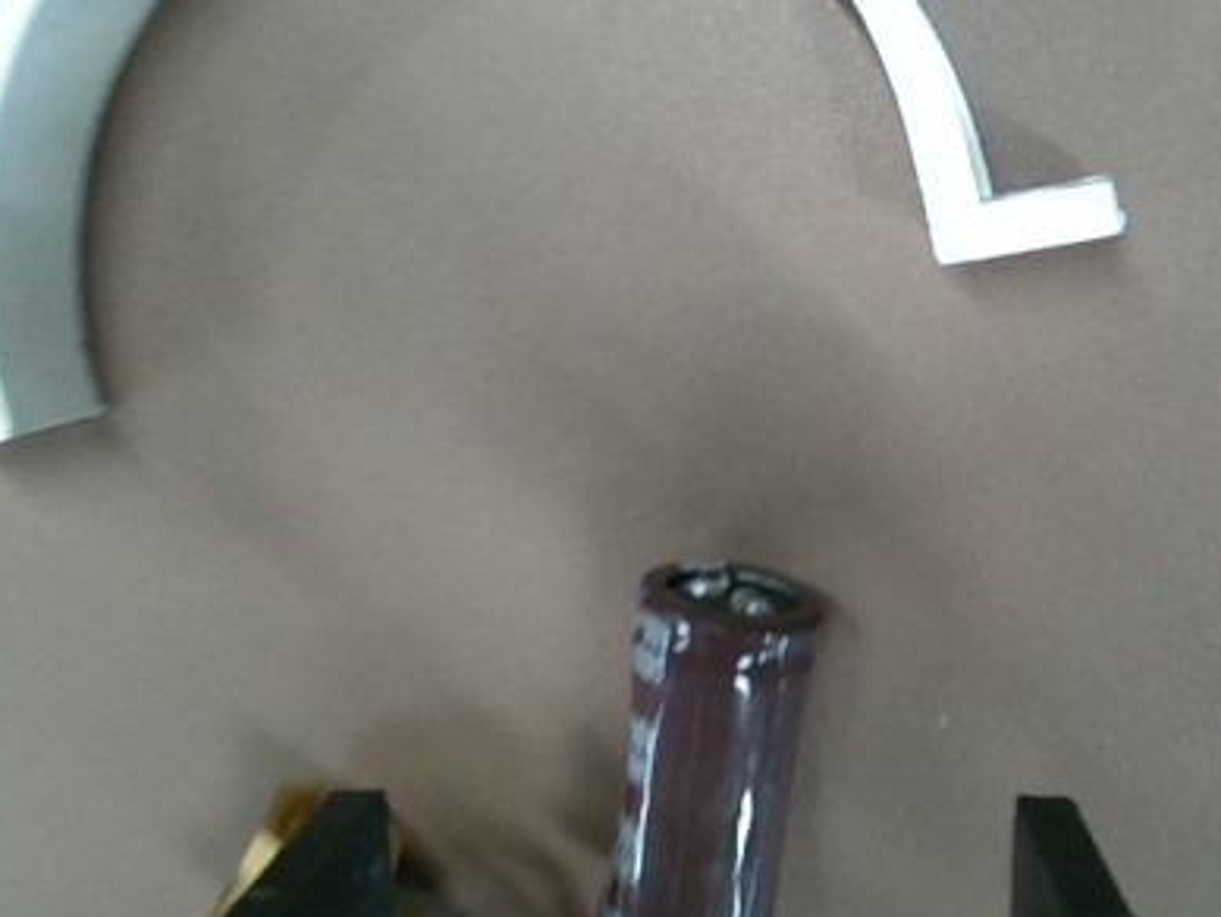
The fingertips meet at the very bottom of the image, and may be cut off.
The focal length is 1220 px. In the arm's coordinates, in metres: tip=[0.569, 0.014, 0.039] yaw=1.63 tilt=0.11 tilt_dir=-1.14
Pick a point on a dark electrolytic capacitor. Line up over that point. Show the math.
Dark electrolytic capacitor: pixel (726, 629)
Spot straight below the gripper: (721, 810)
Gap right in the image ≈ 0.001 m
Gap up in the image ≈ 0.028 m
Image right, in the arm's axes = (cos(yaw), sin(yaw)) = (cos(1.63), sin(1.63)) = (-0.059, 0.998)
Image up, in the arm's axes = (-sin(yaw), cos(yaw)) = (-0.998, -0.059)
Move = gap right × image right + gap up × image up = 0.001 × (-0.059, 0.998) + 0.028 × (-0.998, -0.059) = (-0.028, -0.001) m
New position = tip + move = (0.569, 0.014) + (-0.028, -0.001) = (0.541, 0.013) m
Distance to move = √((-0.028)² + (-0.001)²) = 0.028 m
Lined up already (within 0.02 m)? 0.028 ≥ 0.02, so no
